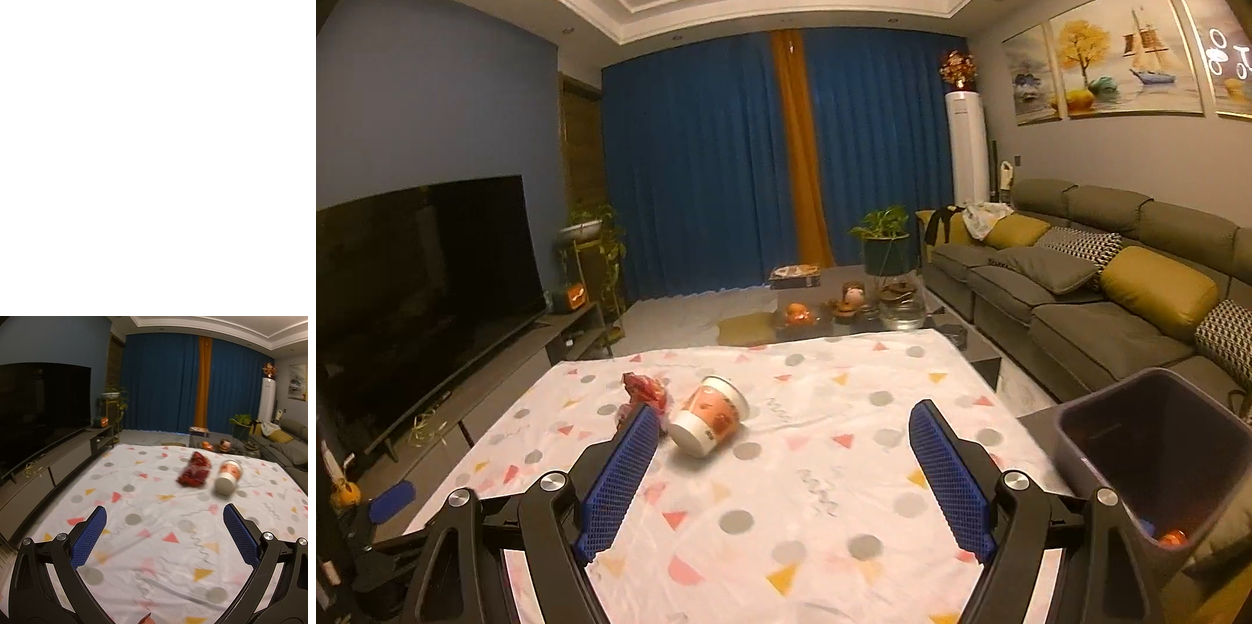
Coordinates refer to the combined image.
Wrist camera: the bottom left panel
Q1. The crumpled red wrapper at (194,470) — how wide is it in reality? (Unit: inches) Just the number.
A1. 2.4

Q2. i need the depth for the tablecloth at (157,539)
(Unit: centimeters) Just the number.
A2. 22.8

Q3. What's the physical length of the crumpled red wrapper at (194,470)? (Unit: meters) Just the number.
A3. 0.091

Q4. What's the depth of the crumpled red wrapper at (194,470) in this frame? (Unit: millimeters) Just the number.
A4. 364

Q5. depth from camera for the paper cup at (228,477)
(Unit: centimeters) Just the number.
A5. 32.6

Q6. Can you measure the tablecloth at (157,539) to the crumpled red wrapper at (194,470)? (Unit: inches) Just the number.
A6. 7.8

